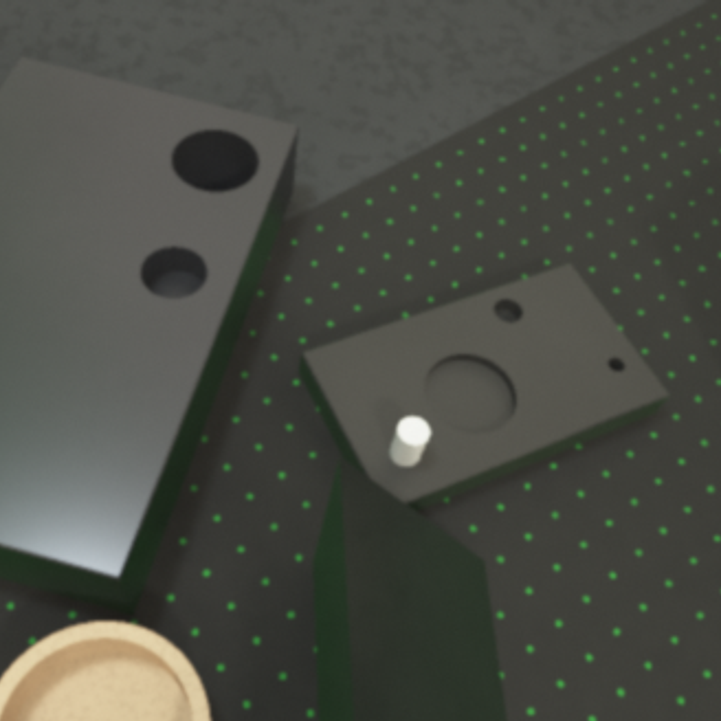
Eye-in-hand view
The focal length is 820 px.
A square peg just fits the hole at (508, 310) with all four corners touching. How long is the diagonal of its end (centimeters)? 0.9 centimetres.
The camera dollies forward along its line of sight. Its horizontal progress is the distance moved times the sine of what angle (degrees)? 35°.
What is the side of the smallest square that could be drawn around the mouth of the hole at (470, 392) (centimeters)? 2.8 centimetres.
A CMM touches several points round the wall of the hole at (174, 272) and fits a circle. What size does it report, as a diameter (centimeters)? 1.9 centimetres.
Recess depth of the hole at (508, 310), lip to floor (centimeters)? 0.5 centimetres.
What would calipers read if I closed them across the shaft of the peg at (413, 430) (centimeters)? 0.8 centimetres.
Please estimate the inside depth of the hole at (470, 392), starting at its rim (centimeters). 0.4 centimetres.
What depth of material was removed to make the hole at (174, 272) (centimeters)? 1.1 centimetres.
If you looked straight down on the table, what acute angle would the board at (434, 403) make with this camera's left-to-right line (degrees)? 27°.
